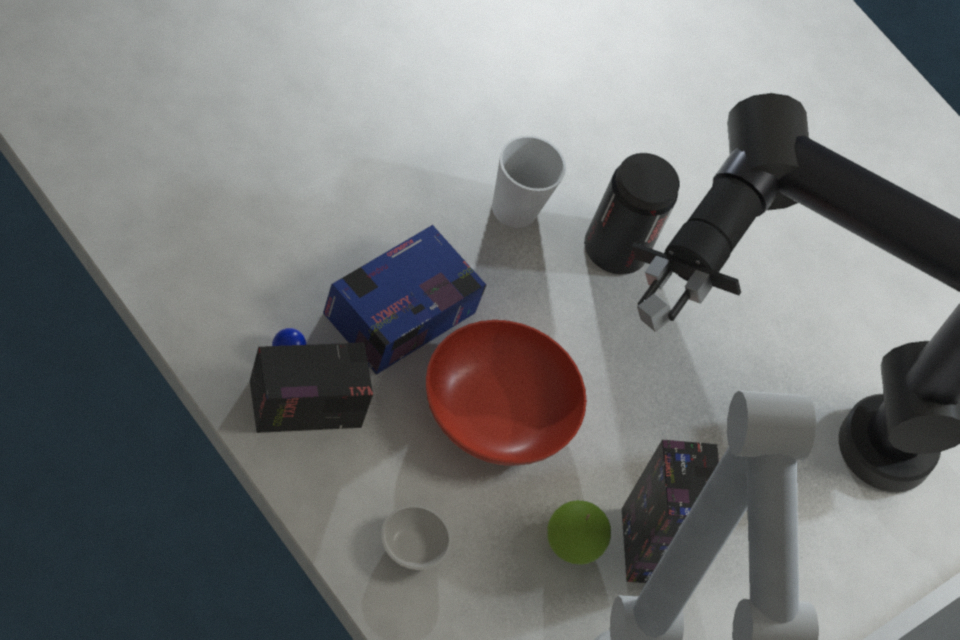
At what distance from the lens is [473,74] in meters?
2.848

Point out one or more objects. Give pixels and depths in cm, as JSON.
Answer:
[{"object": "cube", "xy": [654, 312], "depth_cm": 240.7}, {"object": "box", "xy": [404, 298], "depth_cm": 256.6}]

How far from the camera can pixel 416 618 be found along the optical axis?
2428mm

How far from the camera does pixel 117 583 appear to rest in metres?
3.367

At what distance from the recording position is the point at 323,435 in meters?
2.523

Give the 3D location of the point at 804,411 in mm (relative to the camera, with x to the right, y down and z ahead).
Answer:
(289, 82, 1989)

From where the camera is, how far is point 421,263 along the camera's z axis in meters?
2.597

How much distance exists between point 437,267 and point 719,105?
1.722ft

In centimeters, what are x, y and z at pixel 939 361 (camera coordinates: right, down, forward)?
(50.9, 4.6, 247.3)

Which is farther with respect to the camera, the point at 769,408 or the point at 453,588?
the point at 453,588

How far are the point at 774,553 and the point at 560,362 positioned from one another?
0.627 meters

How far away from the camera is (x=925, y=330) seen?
2.788 meters

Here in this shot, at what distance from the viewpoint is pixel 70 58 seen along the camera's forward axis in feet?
8.939

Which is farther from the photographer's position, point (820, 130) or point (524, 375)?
point (820, 130)

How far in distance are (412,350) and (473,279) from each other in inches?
4.29

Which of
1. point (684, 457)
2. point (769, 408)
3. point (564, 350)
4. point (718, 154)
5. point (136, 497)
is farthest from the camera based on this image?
point (136, 497)

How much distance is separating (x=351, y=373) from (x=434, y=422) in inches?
5.30

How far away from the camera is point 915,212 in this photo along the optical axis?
2.409 metres
